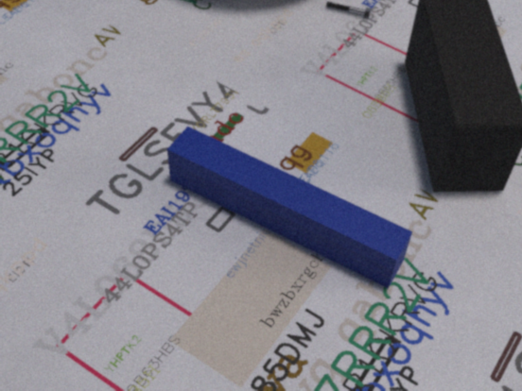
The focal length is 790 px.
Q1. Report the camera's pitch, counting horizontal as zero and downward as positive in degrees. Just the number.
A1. 53

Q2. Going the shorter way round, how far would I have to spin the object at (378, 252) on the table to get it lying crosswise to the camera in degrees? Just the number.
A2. 30

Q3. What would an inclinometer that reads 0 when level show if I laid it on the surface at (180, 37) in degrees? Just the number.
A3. 0

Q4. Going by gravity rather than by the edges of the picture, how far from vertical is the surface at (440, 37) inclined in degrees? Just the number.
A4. 90

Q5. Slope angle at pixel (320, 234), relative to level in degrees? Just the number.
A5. 90

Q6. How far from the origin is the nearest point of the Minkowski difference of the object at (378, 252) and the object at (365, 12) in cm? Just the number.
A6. 12

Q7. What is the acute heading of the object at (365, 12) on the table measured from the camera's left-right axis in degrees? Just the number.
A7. 17

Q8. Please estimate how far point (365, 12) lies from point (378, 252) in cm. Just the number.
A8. 16

